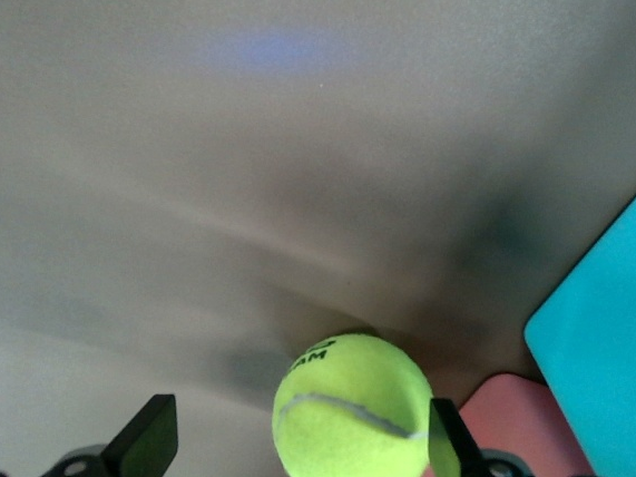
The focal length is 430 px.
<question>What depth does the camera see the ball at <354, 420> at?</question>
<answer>15.0cm</answer>
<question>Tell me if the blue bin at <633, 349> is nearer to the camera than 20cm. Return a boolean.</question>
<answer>true</answer>
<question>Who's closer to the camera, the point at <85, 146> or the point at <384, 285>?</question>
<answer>the point at <85, 146></answer>
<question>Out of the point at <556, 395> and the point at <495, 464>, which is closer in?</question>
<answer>the point at <495, 464></answer>
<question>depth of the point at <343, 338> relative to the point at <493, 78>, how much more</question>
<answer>3.3cm</answer>
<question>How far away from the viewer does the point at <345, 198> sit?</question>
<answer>16.1cm</answer>
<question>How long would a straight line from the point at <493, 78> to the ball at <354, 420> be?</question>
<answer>12.7cm</answer>
